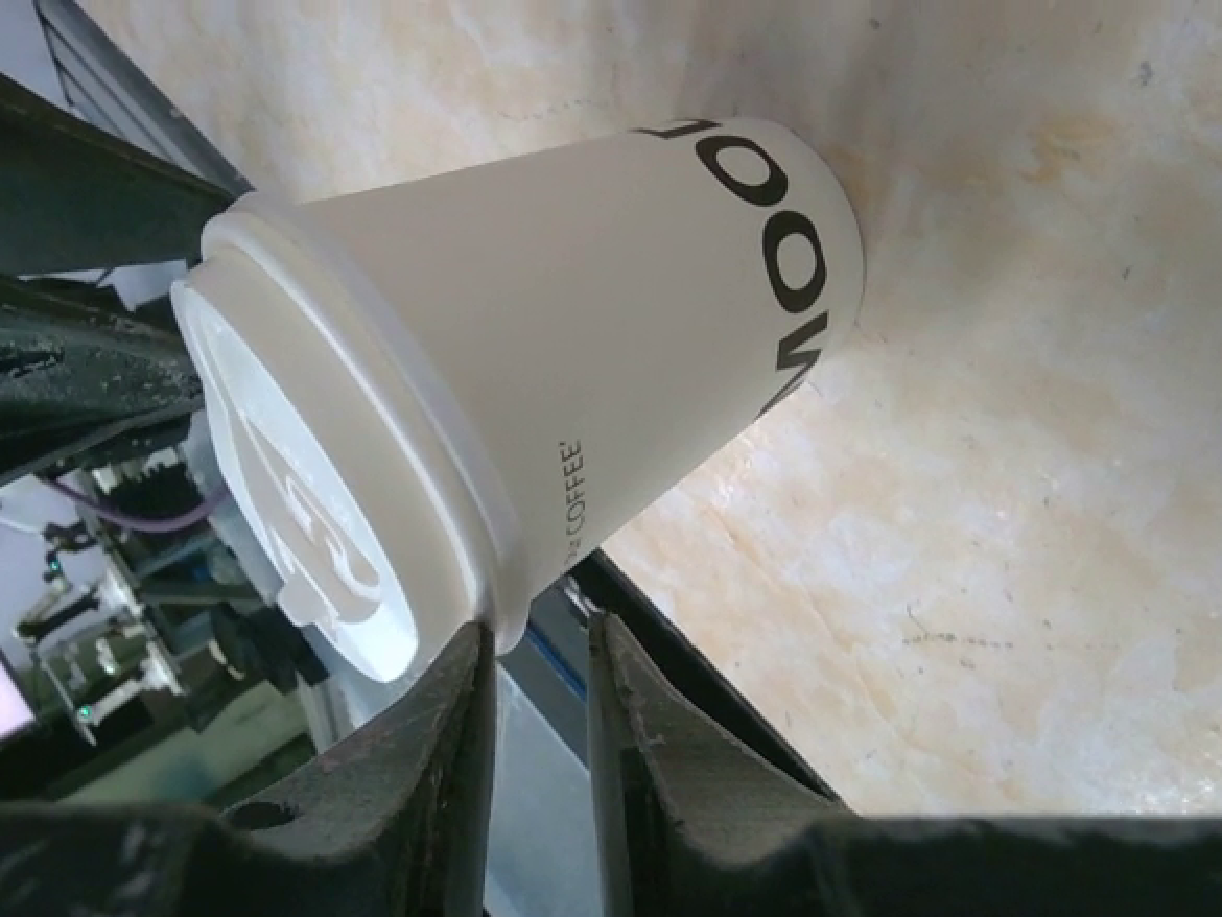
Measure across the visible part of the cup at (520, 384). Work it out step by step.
Physical size ≈ 13.3 cm
Edge pixels: (219, 463), (858, 297)
Size in pixels = √((858 - 219)² + (463 - 297)²) = 660 px
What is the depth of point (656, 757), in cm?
8.9
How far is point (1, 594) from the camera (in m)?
3.241
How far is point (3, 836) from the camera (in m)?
0.033
